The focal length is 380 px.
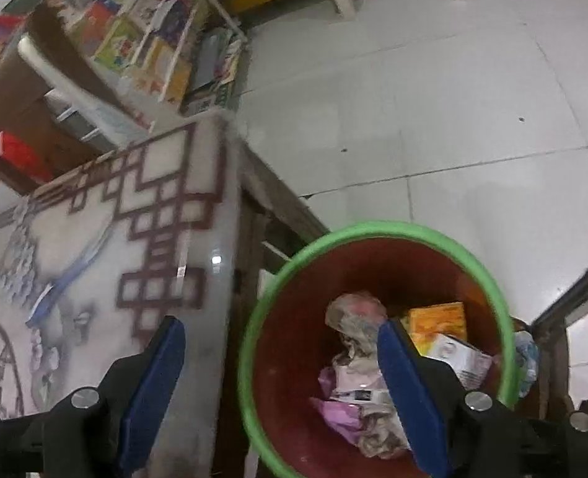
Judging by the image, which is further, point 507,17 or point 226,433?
point 507,17

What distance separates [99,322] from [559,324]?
1.675 feet

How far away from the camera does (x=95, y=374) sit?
12.54 inches

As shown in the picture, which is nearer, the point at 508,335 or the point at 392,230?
the point at 508,335

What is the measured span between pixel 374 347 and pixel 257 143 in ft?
3.677

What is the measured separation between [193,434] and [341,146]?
1.088 m

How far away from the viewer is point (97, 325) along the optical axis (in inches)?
13.43

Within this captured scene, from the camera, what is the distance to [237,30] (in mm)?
1616

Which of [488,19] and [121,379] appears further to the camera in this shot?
[488,19]

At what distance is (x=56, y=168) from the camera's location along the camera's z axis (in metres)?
0.562

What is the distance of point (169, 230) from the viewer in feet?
1.116

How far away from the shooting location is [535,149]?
925 millimetres

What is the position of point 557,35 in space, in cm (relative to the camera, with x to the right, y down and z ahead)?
(97.7, -73.6, 99.9)

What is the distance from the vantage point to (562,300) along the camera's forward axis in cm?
33.3

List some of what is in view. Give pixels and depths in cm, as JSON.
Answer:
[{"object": "tiled floor", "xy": [465, 111], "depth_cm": 107.2}, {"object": "orange box", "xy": [437, 318], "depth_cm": 36.4}]

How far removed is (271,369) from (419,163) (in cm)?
89.1

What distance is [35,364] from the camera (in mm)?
375

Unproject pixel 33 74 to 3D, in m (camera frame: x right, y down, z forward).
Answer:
(-0.338, -0.215, 0.378)
